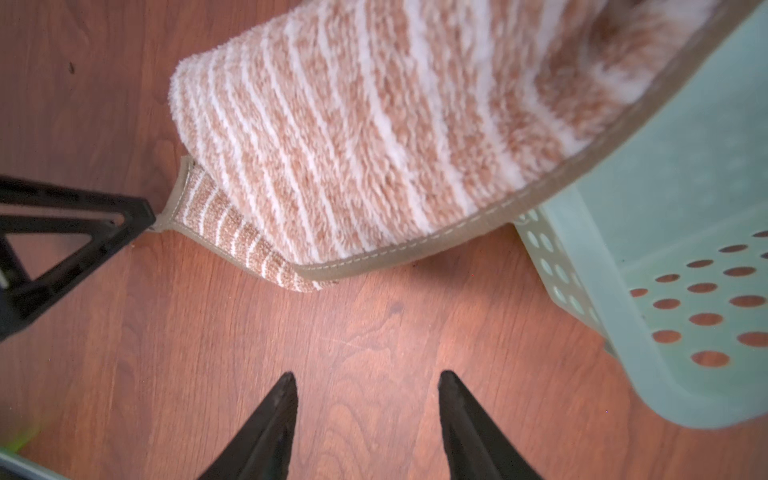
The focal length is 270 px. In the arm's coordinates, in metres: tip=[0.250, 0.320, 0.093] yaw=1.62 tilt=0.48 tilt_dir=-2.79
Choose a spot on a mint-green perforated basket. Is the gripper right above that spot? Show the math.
Mint-green perforated basket: at (646, 244)
Where the gripper would land: (396, 320)
Offset right in the image ≈ 0.141 m
Offset up in the image ≈ 0.048 m
Image right, in the arm's axes = (cos(yaw), sin(yaw)) = (cos(1.62), sin(1.62)) = (-0.049, 0.999)
Image up, in the arm's axes = (-sin(yaw), cos(yaw)) = (-0.999, -0.049)
Move = offset right · image right + offset up · image up = 0.141 · (-0.049, 0.999) + 0.048 · (-0.999, -0.049) = (-0.055, 0.139) m
Goal = tip + move = (0.250, 0.320) + (-0.055, 0.139) = (0.195, 0.459) m
Distance to move = √((-0.055)² + 0.139²) = 0.149 m
Lined up (within 0.02 m)? 0.149 ≥ 0.02, so no
